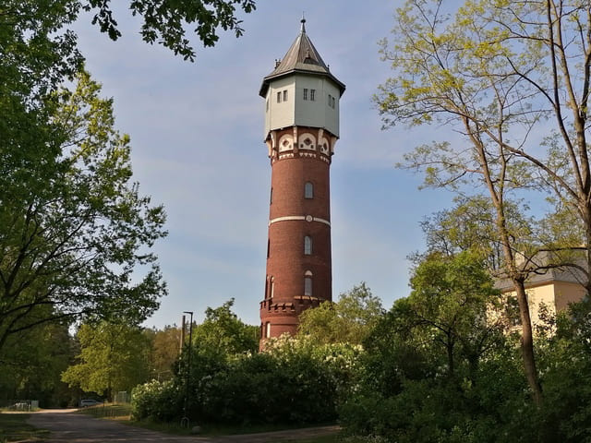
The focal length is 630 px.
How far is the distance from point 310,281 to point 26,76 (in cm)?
2924

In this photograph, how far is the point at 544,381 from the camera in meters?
14.0

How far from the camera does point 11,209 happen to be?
1443 cm

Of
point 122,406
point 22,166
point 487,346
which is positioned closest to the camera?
point 22,166

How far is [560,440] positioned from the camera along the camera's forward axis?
11.6 metres

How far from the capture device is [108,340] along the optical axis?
1896 inches

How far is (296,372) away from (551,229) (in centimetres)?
1498

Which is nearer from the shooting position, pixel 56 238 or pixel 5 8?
pixel 5 8

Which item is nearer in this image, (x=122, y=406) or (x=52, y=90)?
(x=52, y=90)

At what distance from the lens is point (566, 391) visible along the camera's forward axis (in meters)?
11.5

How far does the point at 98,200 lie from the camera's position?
1892 cm

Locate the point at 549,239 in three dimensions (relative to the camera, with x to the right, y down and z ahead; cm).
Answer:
(568, 40, 1398)

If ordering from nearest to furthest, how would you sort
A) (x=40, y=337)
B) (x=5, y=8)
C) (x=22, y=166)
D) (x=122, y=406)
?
(x=5, y=8) < (x=22, y=166) < (x=40, y=337) < (x=122, y=406)

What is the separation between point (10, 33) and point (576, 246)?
467 inches

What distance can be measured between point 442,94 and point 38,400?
245ft

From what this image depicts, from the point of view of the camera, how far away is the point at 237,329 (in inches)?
1745

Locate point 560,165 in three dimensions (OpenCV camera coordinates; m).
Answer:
(6.13, -1.29, 14.52)

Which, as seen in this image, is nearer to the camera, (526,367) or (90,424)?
(526,367)

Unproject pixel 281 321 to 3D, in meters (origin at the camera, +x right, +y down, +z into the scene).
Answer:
(-0.89, 6.25, 39.09)

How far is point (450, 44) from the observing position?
15.1m

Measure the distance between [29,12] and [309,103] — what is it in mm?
32155

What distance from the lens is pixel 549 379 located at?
42.6 ft

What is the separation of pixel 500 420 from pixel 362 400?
15.2 ft
